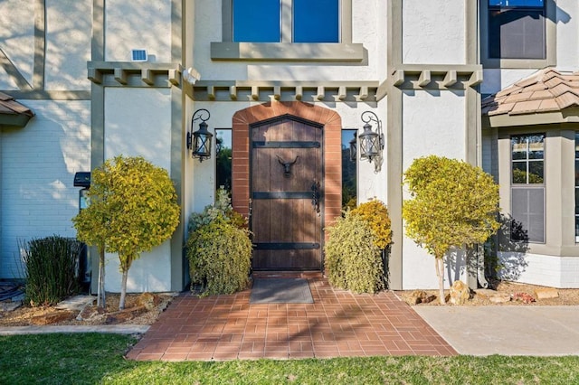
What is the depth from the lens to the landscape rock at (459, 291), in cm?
439.5
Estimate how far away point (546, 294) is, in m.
4.559
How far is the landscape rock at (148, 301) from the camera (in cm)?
426.6
